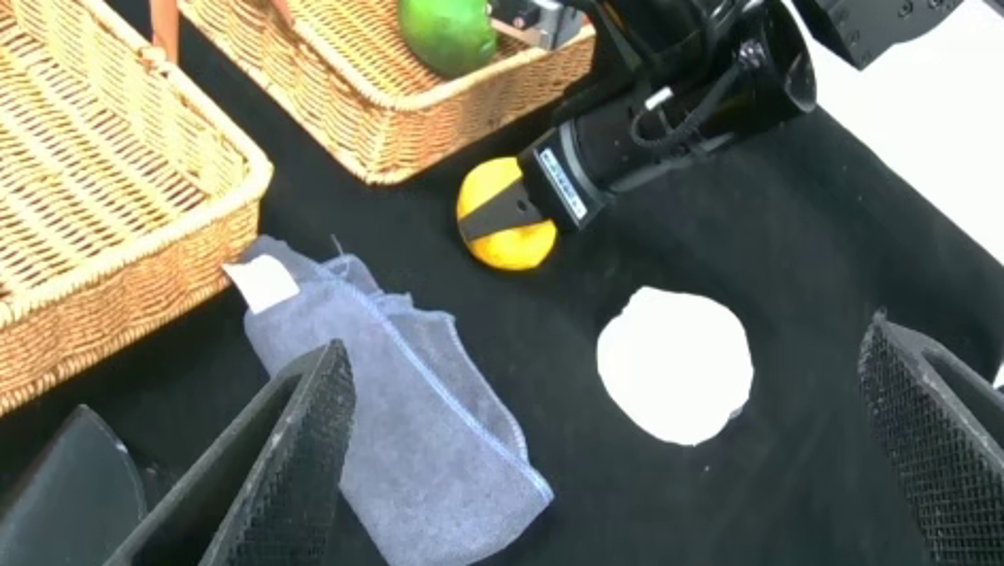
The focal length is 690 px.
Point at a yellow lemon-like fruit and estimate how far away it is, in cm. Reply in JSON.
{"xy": [513, 250], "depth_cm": 44.4}
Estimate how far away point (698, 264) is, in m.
0.55
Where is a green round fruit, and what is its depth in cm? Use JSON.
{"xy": [462, 45], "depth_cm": 49.8}
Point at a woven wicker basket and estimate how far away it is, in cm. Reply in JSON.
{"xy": [69, 167], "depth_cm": 37.1}
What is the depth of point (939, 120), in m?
0.72
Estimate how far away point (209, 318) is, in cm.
36.5
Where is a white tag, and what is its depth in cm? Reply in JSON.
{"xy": [262, 281], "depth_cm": 35.6}
